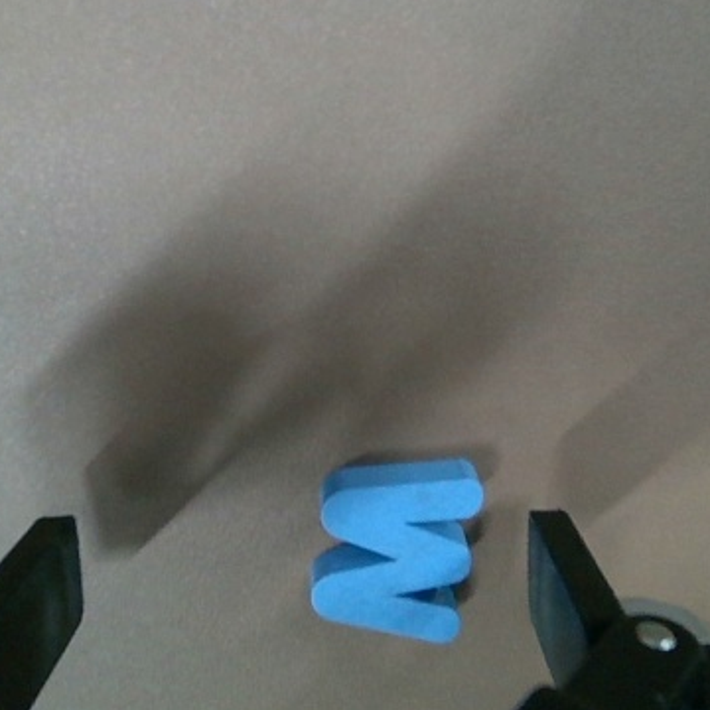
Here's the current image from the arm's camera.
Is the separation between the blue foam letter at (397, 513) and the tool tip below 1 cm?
Nope.
